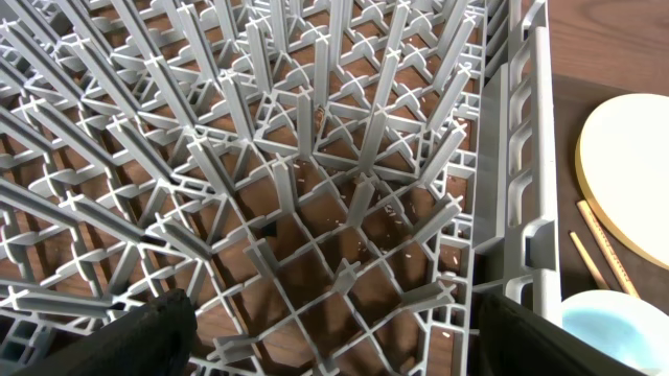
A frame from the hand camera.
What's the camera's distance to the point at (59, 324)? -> Around 0.234 meters.
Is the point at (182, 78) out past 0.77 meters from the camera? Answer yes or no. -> No.
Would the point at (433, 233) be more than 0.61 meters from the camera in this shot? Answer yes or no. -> No.
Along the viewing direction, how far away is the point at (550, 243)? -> Around 0.195 meters.
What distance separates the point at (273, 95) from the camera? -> Around 0.322 meters.
